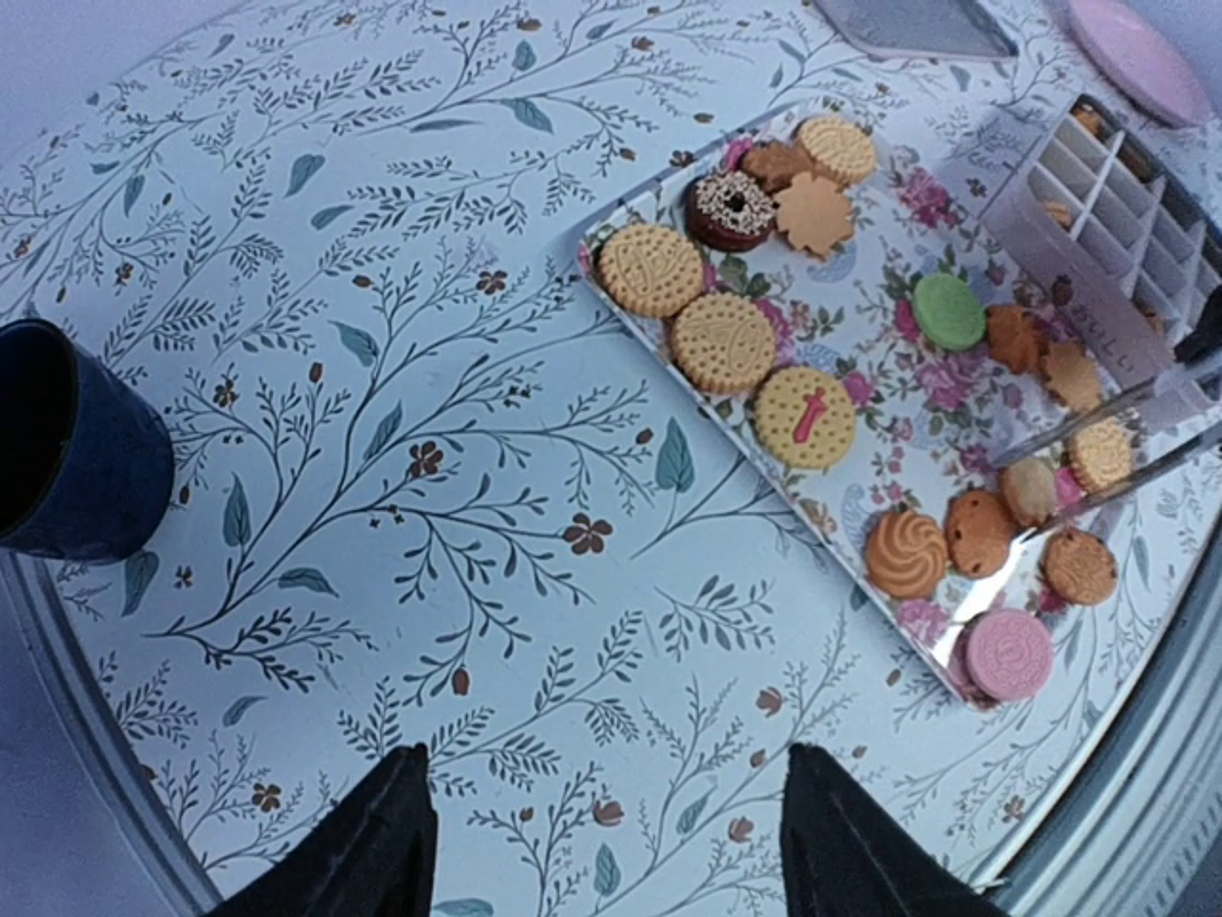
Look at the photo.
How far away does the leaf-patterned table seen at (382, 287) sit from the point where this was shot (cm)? 29.2 cm
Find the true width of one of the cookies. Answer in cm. 4.7 cm
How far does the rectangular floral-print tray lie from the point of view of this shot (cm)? 29.7 cm
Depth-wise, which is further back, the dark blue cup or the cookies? the cookies
